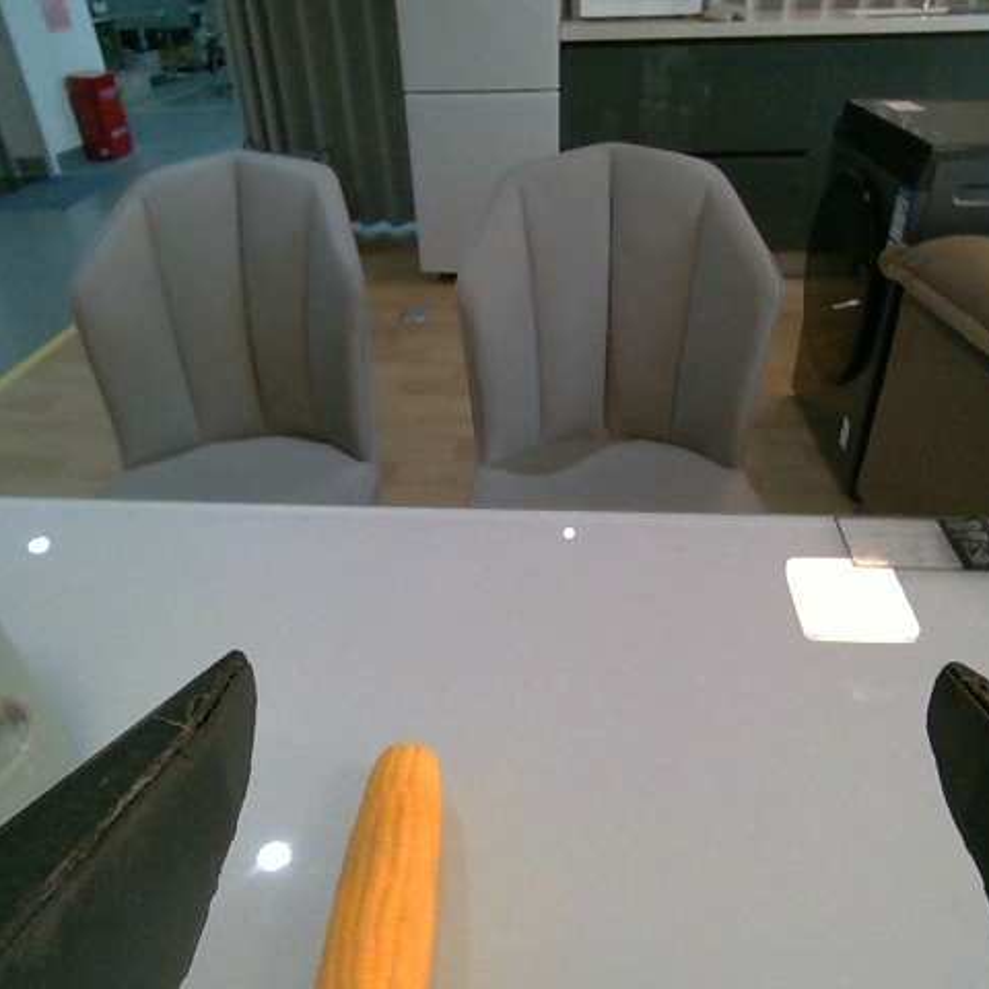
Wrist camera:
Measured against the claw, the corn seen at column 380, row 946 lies left.
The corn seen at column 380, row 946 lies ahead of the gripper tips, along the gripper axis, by 13.5 centimetres.
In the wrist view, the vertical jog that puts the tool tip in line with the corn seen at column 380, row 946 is 27.5 centimetres down.
